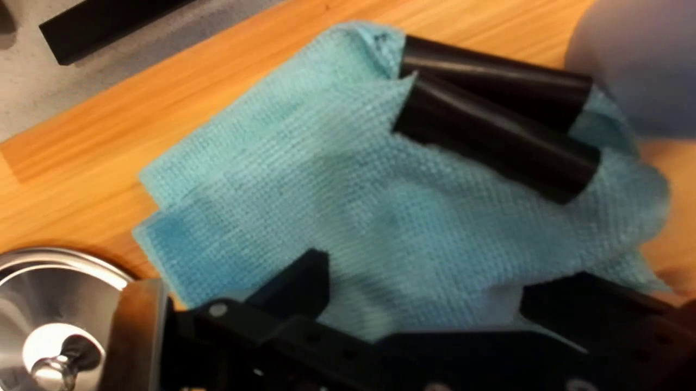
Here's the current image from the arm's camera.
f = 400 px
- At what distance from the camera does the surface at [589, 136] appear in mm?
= 121
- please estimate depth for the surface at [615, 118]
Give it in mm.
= 115
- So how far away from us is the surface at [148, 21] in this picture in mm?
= 681
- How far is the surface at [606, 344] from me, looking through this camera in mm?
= 82
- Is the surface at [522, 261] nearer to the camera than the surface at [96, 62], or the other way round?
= surface at [522, 261]
